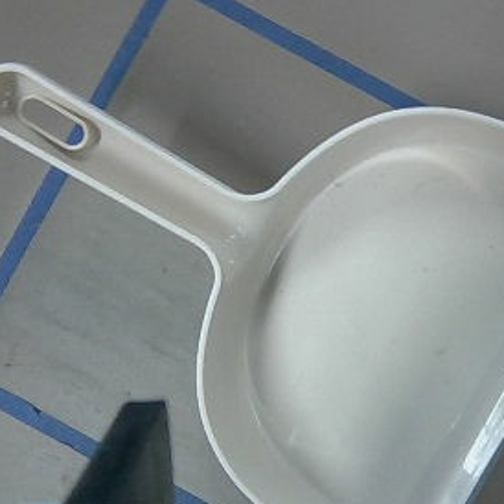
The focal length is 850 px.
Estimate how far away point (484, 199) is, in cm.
44.9
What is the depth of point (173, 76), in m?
0.45
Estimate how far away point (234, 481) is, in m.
0.43
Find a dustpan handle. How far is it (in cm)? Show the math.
Pixel: (22, 105)
Edges: (95, 186), (128, 129)
Size in pixels = √((128 − 95)² + (186 − 129)²) = 66 px
Real size ≈ 3.5 cm
Distance = focal length × real size / size in pixels = 850 × 3.5 / 66 = 45.1 cm
